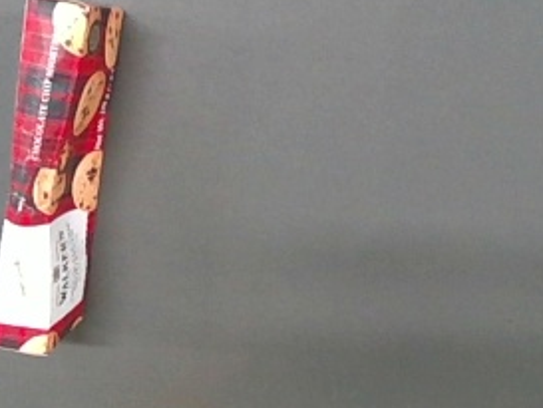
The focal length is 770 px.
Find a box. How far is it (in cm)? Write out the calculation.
Location: (70, 46)
Endpoints: (28, 353), (76, 0)
Span in pixels = sqrt((76 - 28)**2 + (353 - 0)**2) = 356 px
Actual span ~ 22.7 cm
Distance = focal length * actual span / span in pixels = 770 * 22.7 / 356 = 49.1 cm
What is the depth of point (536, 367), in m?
0.598
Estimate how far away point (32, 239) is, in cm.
48.7
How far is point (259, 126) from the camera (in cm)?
55.2
